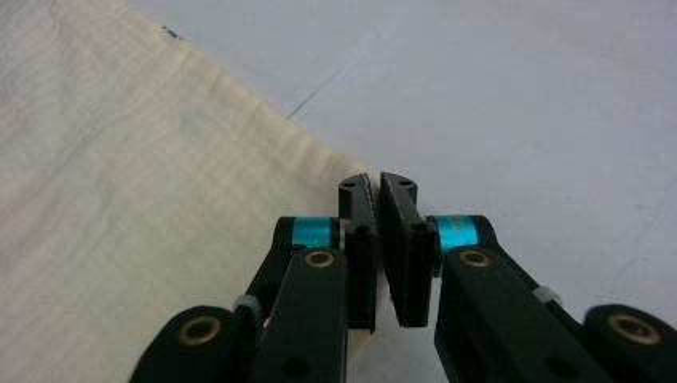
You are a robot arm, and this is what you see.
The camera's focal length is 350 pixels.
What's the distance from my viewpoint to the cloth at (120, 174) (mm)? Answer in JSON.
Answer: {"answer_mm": 147}
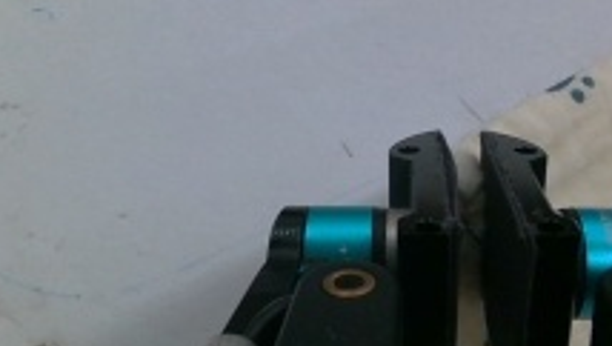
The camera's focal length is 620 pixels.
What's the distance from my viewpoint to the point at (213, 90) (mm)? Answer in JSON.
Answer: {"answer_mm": 179}
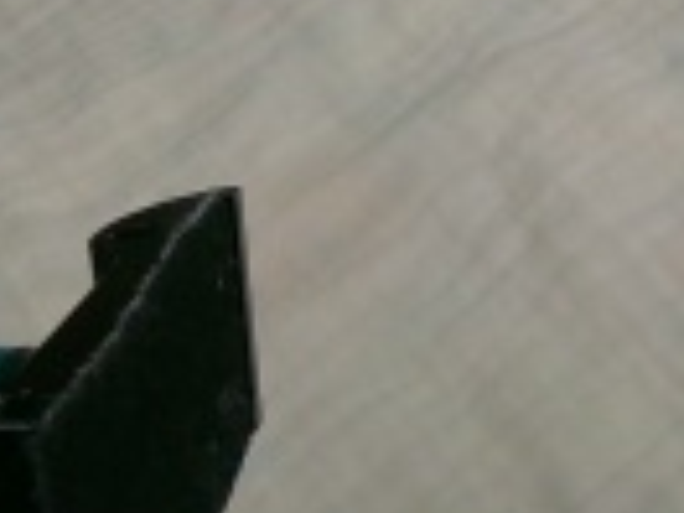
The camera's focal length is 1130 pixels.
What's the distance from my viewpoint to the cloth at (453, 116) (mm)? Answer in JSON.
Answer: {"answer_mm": 230}
